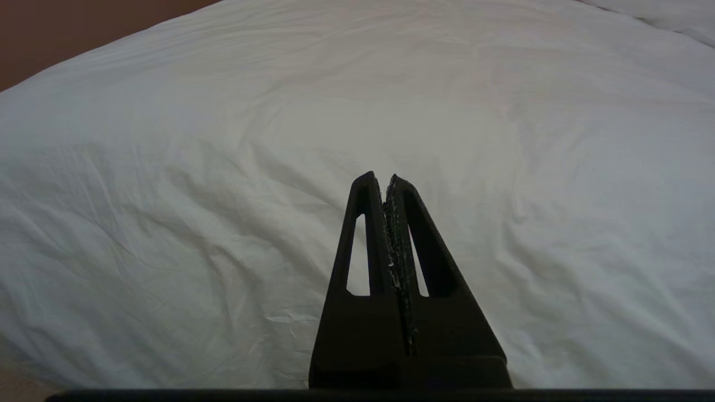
Work out how far the duvet at (224, 167) is from the camera's viewpoint. 15.5 inches
which is nearer, point (307, 245) or point (131, 320) Point (307, 245)
Is point (520, 294) in excess of 9.2 inches from the lens? Answer yes or no. Yes
